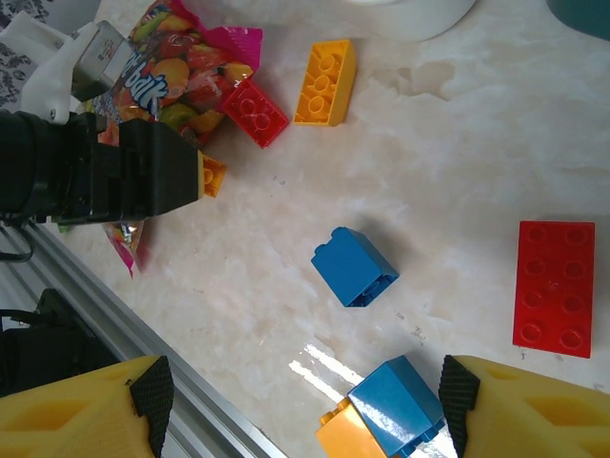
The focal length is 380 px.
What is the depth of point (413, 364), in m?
0.227
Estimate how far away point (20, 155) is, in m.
0.186
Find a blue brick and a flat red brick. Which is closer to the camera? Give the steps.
Blue brick: pixel (355, 267), depth ~ 22.3 cm
Flat red brick: pixel (553, 286), depth ~ 18.0 cm
Compare the depths: 18.0 < 22.3
Closer to the camera: flat red brick
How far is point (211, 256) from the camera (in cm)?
33.1
